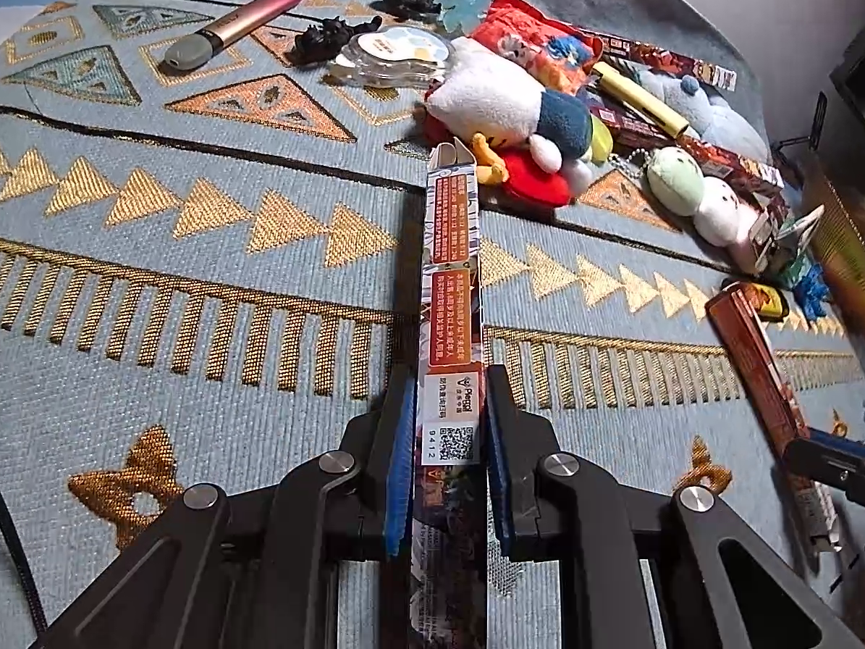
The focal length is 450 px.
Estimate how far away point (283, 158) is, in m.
0.16
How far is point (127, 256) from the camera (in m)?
0.12
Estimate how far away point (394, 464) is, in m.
0.08
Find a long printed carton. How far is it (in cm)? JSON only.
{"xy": [452, 289], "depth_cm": 12.7}
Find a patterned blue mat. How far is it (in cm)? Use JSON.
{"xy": [162, 361], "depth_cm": 10.4}
